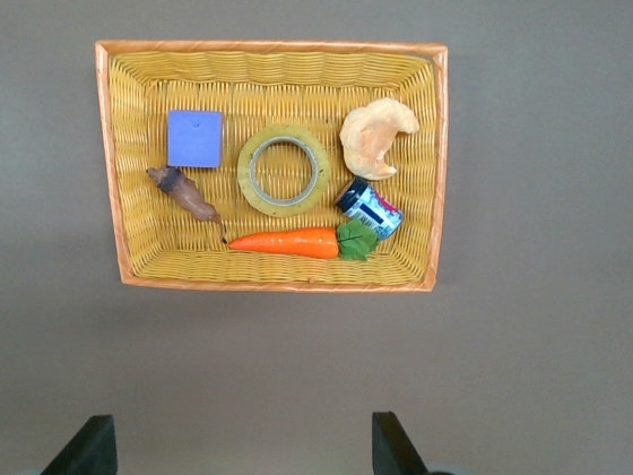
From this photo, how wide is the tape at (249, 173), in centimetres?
11.0
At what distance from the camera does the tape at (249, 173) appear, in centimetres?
52.3
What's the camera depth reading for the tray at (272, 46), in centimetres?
47.8
